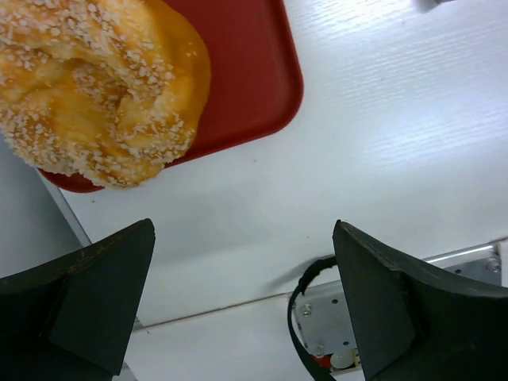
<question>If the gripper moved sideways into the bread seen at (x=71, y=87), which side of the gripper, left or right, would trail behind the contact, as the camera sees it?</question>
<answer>right</answer>
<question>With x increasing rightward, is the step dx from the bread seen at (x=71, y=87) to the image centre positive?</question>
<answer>yes</answer>
